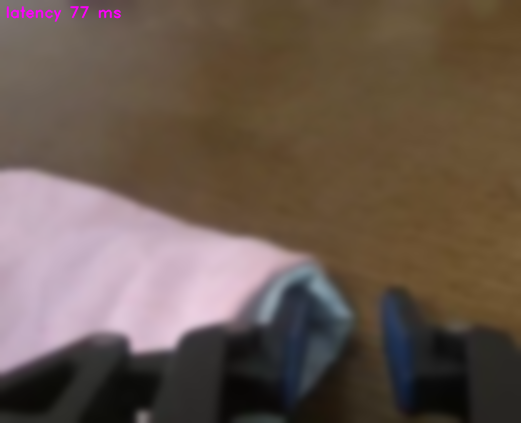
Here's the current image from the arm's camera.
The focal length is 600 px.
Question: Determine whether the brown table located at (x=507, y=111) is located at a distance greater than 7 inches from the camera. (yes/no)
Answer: Yes.

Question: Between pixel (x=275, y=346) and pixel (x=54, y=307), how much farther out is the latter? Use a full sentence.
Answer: Pixel (x=54, y=307) sits deeper in the scene than pixel (x=275, y=346), by 2.8 inches.

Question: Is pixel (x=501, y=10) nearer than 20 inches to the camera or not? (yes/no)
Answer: Yes.

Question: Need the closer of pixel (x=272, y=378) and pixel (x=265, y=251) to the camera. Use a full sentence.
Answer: Looking at pixel (x=272, y=378) and pixel (x=265, y=251), what sits nearer the lens is pixel (x=272, y=378).

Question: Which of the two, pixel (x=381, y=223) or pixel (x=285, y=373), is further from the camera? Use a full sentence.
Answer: Of pixel (x=381, y=223) and pixel (x=285, y=373), the one with the larger depth is pixel (x=381, y=223).

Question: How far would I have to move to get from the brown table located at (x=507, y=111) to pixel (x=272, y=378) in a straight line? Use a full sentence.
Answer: The distance from the brown table located at (x=507, y=111) to pixel (x=272, y=378) is 7.3 inches.

